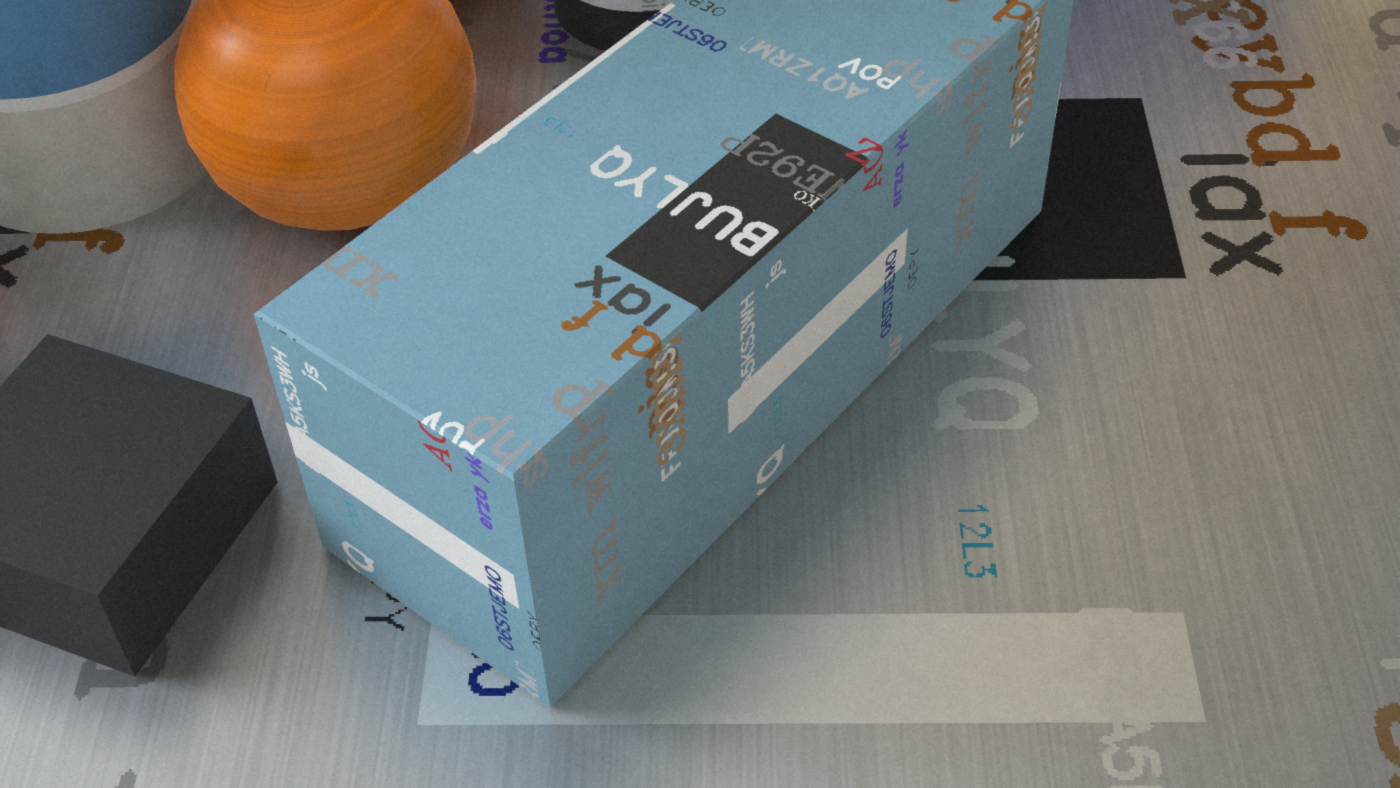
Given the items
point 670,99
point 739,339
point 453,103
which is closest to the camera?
point 739,339

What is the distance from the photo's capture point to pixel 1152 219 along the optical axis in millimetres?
457

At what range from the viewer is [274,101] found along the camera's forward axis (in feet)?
1.35

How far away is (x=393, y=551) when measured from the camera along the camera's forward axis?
366 mm

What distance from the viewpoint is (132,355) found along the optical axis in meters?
0.43

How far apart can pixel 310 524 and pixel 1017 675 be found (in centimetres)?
15.8

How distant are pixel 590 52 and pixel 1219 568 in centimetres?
23.5

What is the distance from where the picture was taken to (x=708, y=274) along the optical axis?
0.34 metres

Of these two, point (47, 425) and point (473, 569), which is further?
point (47, 425)

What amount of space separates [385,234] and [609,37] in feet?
0.57

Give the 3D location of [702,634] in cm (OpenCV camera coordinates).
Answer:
(0.1, 5.0, 37.4)

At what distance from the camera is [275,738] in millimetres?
360

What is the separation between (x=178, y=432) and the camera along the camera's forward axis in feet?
1.24

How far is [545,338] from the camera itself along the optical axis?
1.085 ft

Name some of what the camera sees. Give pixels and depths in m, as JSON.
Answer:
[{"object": "box", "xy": [652, 303], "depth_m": 0.336}]

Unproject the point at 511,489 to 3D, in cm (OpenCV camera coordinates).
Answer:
(-3.3, 1.7, 31.1)

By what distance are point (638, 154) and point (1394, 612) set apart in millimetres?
185

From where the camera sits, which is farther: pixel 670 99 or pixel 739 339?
pixel 670 99
